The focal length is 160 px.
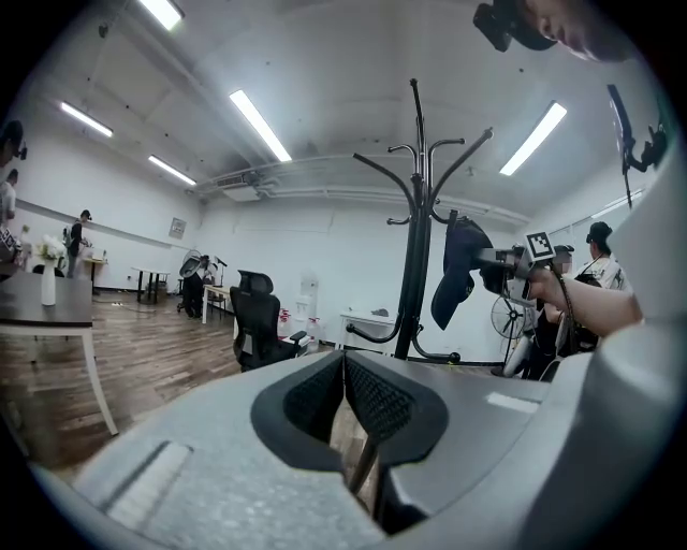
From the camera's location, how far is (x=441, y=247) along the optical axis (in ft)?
9.044

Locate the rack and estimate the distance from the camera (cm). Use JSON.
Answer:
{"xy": [412, 269], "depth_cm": 37.4}

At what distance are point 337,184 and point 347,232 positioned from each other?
103.6cm

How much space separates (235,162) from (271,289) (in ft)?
11.856

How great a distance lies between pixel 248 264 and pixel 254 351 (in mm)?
2915

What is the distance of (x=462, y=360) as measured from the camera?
2406 millimetres

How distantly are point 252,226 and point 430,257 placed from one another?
405.8 centimetres

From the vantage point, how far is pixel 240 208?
381.2cm

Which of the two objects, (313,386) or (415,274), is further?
(415,274)

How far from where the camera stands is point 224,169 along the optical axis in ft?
9.932

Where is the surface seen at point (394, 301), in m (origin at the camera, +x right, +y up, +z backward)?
(0.927, -0.520, -2.806)

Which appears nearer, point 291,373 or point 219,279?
point 291,373

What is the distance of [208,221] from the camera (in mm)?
4069

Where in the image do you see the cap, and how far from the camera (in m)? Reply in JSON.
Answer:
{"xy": [457, 269], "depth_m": 0.316}

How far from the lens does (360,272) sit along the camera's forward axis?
301.4 cm

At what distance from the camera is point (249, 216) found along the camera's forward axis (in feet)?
12.191

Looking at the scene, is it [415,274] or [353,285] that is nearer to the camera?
[415,274]

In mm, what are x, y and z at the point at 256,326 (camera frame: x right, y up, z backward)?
(-727, -451, -1230)

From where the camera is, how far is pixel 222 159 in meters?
2.709
